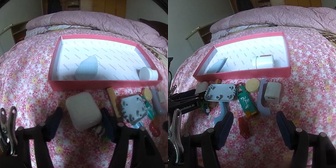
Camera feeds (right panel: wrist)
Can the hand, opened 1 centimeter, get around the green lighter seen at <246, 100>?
no
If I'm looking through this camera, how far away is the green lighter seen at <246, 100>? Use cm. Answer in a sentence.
The green lighter seen at <246, 100> lies at roughly 16.3 centimeters from the camera.
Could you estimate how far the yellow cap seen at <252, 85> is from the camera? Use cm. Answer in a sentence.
The distance between the lens and the yellow cap seen at <252, 85> is 17.8 centimeters.
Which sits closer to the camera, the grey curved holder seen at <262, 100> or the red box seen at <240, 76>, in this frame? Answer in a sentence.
Looking at the grey curved holder seen at <262, 100> and the red box seen at <240, 76>, what sits nearer the lens is the grey curved holder.
